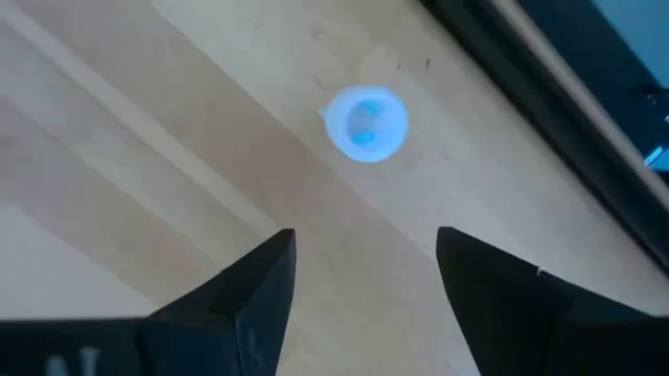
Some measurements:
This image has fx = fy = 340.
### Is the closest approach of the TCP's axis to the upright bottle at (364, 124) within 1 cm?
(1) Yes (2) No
(2)

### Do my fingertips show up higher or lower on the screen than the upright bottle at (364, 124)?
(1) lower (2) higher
(1)

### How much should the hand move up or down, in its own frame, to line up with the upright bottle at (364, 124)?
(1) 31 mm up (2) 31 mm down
(1)

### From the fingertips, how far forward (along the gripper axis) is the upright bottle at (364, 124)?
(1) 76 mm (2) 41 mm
(2)

